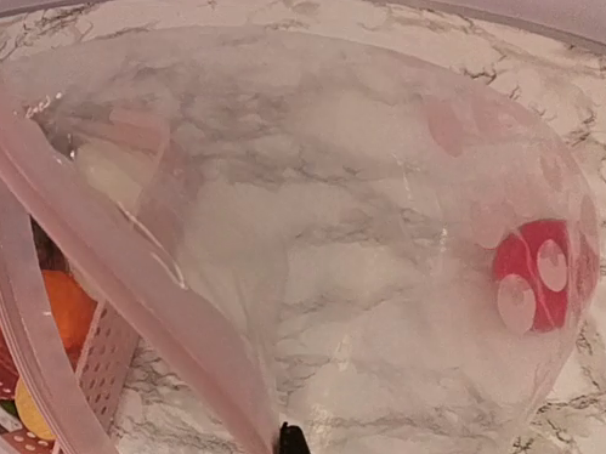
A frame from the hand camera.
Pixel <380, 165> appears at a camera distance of 33.9 cm.
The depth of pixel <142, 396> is 32.1 cm.
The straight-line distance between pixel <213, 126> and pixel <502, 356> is 30.9 cm.
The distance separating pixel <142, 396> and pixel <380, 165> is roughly 28.1 cm.
